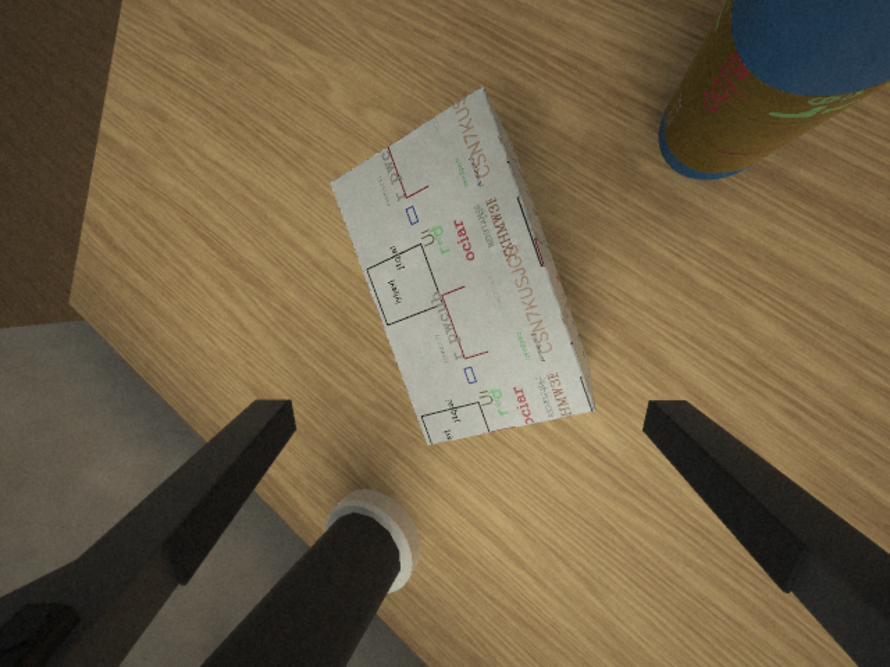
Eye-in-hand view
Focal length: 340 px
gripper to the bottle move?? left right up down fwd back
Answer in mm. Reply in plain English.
The bottle is 89 mm right, 90 mm up and 39 mm forward.

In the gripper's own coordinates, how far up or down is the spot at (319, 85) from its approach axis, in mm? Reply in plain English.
Shift 145 mm up to line up.

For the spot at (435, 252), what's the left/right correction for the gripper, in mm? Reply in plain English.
12 mm left, more or less.

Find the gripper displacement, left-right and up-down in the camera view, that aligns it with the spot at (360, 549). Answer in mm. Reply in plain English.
73 mm left and 192 mm down should do it.

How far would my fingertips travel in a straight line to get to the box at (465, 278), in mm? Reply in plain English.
Looks like 84 mm.

